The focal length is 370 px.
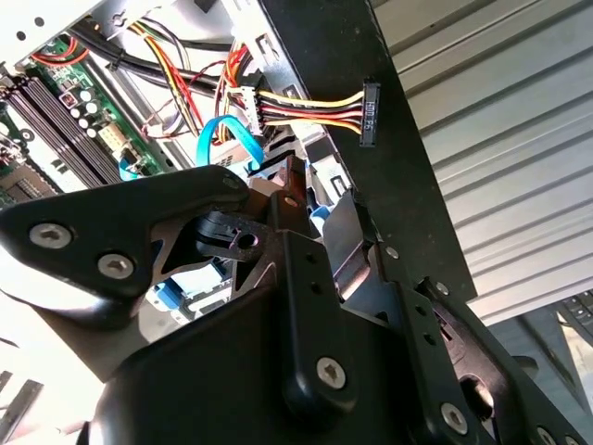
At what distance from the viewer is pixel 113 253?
0.235 ft

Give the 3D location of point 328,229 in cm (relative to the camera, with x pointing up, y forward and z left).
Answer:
(-0.4, 15.5, -1.4)

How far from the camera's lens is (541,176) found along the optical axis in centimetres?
37.2

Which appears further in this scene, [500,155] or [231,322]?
[500,155]

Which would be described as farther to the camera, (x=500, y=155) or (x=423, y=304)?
(x=500, y=155)

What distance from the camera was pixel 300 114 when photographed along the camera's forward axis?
15.2 centimetres

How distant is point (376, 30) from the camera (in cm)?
13.8

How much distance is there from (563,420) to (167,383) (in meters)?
0.094

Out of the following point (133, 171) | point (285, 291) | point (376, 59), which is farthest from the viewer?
point (133, 171)

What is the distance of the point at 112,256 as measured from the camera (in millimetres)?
70

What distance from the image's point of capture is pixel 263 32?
5.57 inches

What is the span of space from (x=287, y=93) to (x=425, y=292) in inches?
3.77

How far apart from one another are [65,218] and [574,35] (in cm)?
39.4

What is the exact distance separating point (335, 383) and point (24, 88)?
0.338 m

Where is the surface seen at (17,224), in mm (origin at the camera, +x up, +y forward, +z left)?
(-1, 65, 50)

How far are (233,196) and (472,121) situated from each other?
307 mm

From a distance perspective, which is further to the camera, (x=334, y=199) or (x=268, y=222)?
(x=334, y=199)

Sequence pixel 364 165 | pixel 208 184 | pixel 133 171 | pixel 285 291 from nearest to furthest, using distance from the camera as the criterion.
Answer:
pixel 285 291 < pixel 208 184 < pixel 364 165 < pixel 133 171

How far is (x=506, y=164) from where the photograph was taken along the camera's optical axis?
36.4 cm

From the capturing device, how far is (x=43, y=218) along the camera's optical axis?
6.9 centimetres

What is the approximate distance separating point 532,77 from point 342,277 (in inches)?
12.16

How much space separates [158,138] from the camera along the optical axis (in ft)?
1.038

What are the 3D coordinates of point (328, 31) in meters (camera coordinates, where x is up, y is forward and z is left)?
(0.071, 0.137, -0.012)
